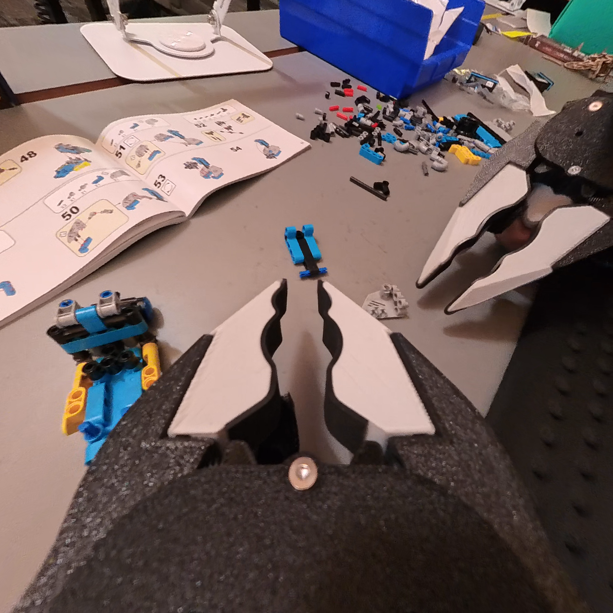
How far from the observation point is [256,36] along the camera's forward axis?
0.452 m

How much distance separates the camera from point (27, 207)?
0.615 ft

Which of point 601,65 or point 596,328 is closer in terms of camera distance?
point 596,328

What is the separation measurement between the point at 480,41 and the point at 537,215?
2.952 ft

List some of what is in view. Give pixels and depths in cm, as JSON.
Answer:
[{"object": "open booklet", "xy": [132, 179], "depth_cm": 21.6}, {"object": "blue-and-yellow model", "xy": [102, 358], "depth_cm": 13.4}, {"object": "grey table", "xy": [232, 252], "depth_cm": 21.4}, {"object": "blue bin", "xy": [365, 43], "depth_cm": 39.4}]

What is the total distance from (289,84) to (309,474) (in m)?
0.495

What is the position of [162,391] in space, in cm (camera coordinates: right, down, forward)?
(-4.1, 2.4, 7.3)

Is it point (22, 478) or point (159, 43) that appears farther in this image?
point (159, 43)

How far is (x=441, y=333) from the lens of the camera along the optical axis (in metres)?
0.209

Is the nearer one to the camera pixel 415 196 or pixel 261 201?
pixel 261 201

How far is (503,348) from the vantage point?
0.695 feet

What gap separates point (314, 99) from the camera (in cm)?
37.4

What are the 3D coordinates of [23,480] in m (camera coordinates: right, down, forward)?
(-0.137, 0.085, 0.125)

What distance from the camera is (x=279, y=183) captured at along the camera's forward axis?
268 millimetres

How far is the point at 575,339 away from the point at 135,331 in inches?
12.40

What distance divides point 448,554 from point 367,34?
56.8 cm

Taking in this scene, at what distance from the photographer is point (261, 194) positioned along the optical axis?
0.837 feet

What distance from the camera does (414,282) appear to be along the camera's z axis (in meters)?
0.232
